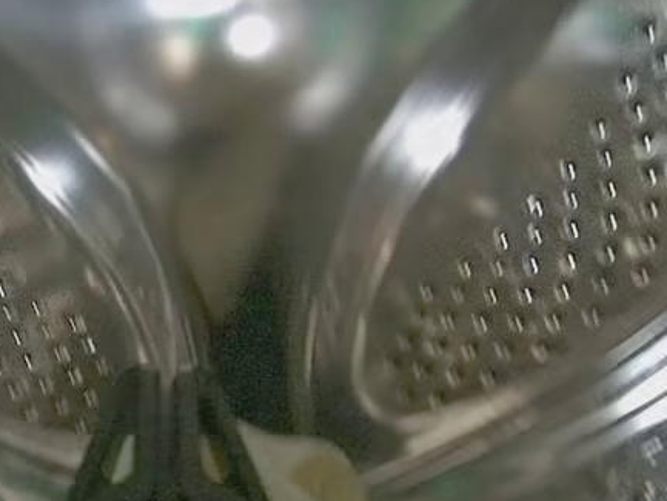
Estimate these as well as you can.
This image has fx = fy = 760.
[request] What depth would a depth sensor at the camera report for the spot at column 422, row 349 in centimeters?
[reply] About 31.2 cm.
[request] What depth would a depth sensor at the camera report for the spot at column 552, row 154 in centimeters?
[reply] About 28.9 cm.
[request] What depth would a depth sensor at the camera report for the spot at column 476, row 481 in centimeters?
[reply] About 31.5 cm.
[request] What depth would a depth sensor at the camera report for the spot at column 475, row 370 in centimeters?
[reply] About 32.0 cm.
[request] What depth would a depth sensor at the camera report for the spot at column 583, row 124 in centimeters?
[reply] About 28.4 cm.
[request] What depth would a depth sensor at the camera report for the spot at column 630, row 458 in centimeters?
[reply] About 29.8 cm.
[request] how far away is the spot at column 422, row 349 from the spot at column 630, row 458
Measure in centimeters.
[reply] About 8.2 cm.
